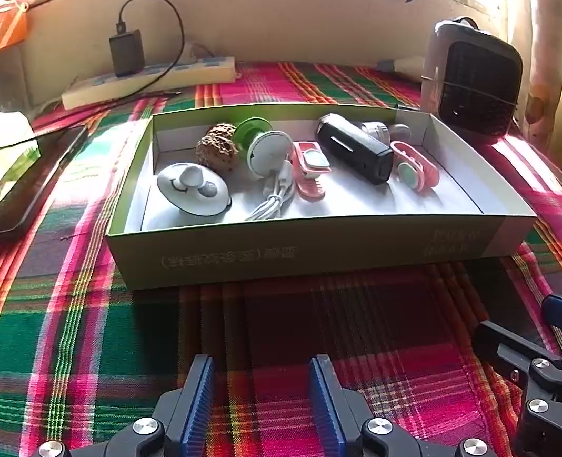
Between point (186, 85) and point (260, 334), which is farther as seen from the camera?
point (186, 85)

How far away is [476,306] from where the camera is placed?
0.151 m

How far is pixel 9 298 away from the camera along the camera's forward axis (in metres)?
0.137

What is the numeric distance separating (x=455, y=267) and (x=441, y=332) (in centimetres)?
4.9

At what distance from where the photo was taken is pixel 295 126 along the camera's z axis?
256 millimetres

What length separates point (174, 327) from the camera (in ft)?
0.438

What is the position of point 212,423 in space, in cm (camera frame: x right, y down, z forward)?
(-2.5, 7.2, 10.3)

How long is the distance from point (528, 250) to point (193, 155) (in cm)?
26.5

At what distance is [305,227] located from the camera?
5.32 inches

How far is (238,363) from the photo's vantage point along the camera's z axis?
4.84 inches

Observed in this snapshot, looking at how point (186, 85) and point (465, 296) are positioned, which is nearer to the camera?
point (465, 296)

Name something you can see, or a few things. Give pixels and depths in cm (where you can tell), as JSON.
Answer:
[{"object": "white cable", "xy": [275, 198]}, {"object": "walnut", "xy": [217, 151], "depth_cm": 20.1}, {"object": "dark phone", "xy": [20, 193], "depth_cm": 21.9}, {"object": "white round gadget", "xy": [193, 188], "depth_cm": 17.7}, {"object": "power strip", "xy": [206, 73], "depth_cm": 39.7}, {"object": "shallow green cardboard box", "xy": [314, 251], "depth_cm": 14.6}]

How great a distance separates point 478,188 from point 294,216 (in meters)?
0.148

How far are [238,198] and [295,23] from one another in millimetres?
451

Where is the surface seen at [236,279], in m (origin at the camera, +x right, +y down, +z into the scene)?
(-0.021, 0.024, 0.151)

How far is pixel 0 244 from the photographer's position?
16.9 cm

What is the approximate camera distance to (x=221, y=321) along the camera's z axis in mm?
137

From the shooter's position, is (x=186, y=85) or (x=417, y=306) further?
(x=186, y=85)
